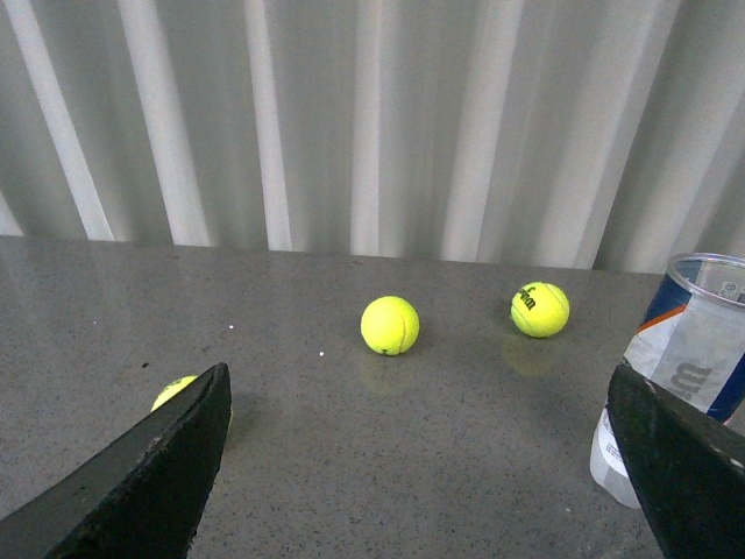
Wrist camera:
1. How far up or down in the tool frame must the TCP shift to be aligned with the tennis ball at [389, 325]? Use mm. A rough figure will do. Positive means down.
220
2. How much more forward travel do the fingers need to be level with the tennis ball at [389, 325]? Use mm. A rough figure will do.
339
